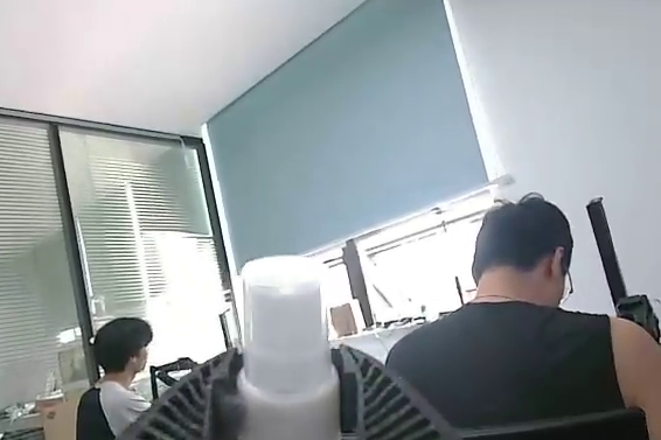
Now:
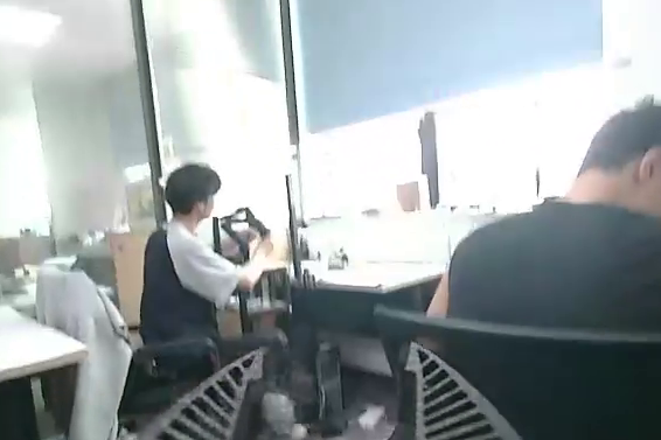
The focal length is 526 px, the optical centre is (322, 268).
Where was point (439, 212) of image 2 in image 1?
[375, 330]
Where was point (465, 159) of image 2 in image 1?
[390, 278]
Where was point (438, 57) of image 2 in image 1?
[349, 193]
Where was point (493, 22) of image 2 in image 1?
[390, 159]
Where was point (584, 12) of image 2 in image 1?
[464, 142]
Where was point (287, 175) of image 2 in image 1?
[221, 314]
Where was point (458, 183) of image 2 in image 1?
[388, 302]
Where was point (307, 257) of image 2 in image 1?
hidden
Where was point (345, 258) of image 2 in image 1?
hidden
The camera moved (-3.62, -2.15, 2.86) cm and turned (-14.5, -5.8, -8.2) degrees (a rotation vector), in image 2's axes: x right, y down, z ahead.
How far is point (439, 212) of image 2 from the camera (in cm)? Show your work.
In image 1: (375, 330)
Lens distortion: small
With the camera's turn undone = (375, 330) rotated by (14.5, 5.8, 8.2) degrees = (430, 207)
Parallax in x = 430 − 439 = -9 px, too small to triangulate
Depth ≈ 263.7 cm
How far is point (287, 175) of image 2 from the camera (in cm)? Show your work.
In image 1: (221, 314)
Lens distortion: small
With the camera's turn undone = (221, 314) rotated by (14.5, 5.8, 8.2) degrees = (279, 169)
Parallax in x = 279 − 287 = -8 px, too small to triangulate
Depth ≈ 306.6 cm
